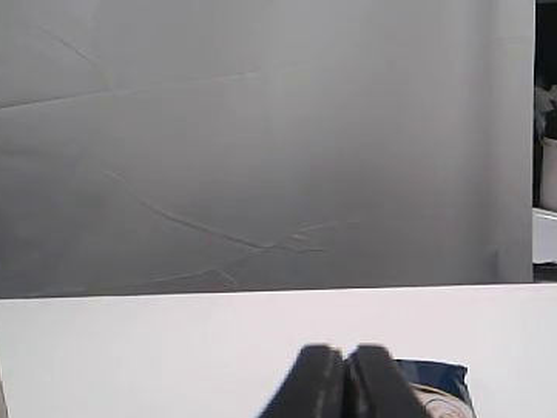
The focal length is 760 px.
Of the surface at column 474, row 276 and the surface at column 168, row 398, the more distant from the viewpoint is the surface at column 474, row 276.
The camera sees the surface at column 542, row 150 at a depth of one thousand three hundred eight millimetres.
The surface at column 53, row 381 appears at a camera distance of five hundred eighty-five millimetres.
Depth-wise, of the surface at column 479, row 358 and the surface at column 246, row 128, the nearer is the surface at column 479, row 358.
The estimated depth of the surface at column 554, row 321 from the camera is six hundred twenty-four millimetres.
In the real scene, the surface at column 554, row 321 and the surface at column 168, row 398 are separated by three hundred twenty-one millimetres, point to point.
